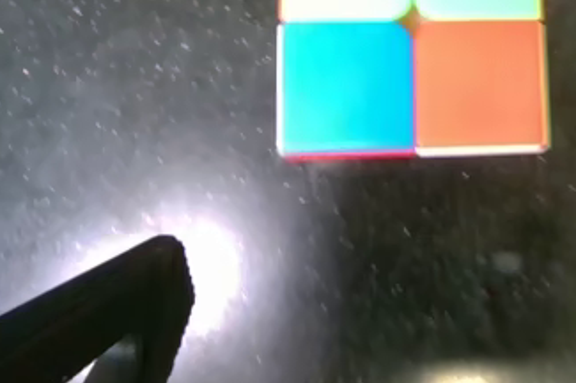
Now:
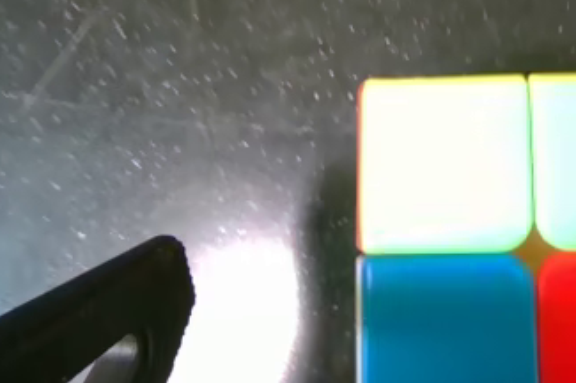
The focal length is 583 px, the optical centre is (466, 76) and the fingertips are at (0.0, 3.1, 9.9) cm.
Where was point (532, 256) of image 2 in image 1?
[411, 25]
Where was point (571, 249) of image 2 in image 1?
[439, 19]
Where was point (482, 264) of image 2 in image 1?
[373, 29]
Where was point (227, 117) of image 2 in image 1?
out of view
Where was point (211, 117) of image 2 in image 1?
out of view
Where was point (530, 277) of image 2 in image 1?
[409, 38]
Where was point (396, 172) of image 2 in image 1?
out of view
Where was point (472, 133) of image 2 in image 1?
out of view
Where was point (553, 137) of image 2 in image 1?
out of view
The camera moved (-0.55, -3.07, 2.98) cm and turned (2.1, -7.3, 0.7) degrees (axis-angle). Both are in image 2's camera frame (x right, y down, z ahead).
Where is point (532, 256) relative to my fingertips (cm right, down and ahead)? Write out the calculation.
Match in image 1: (411, 25)
Lens distortion: small
Corrected for the turn = (411, 25) rotated by (-2.1, 7.3, -0.7) degrees = (485, 47)
Parallax in y = 47 − 256 = -209 px
Pixels from centre = 47 − 76 = -29 px
Depth = (focal length × move down − pixels from centre × move ahead) ÷ parallax = (583 × (-3.07) − (-29) × 2.98) ÷ (-209) = (-1789.81 − (-86.42)) ÷ (-209) = -1703.39 ÷ (-209) = 8.2 cm
Right of the camera = (x − centre x) × depth ÷ focal length = (532 − 466) × 8.2 ÷ 583 = 0.9 cm
Down from the camera = (y − centre y) × depth ÷ focal length = (256 − 76) × 8.2 ÷ 583 = 2.5 cm
Offset = (right, down, depth) − fingertips = (0.9, 2.5, 8.2) − (0.0, 3.1, 9.9) = (0.9, -0.6, -1.7) cm
Is that point where the fingertips would close? maybe
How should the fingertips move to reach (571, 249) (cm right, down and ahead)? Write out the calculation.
Match in image 1: (439, 19)
Lens distortion: small
Corrected for the turn = (439, 19) rotated by (-2.1, 7.3, -0.7) degrees = (513, 40)
Parallax in y = 40 − 249 = -209 px
Pixels from centre = 40 − 76 = -36 px
Depth = (focal length × move down − pixels from centre × move ahead) ÷ parallax = (583 × (-3.07) − (-36) × 2.98) ÷ (-209) = (-1789.81 − (-107.28)) ÷ (-209) = -1682.53 ÷ (-209) = 8.1 cm
Right of the camera = (x − centre x) × depth ÷ focal length = (571 − 466) × 8.1 ÷ 583 = 1.5 cm
Down from the camera = (y − centre y) × depth ÷ focal length = (249 − 76) × 8.1 ÷ 583 = 2.4 cm
Offset = (right, down, depth) − fingertips = (1.5, 2.4, 8.1) − (0.0, 3.1, 9.9) = (1.5, -0.7, -1.8) cm
Is that point where the fingertips would close? maybe
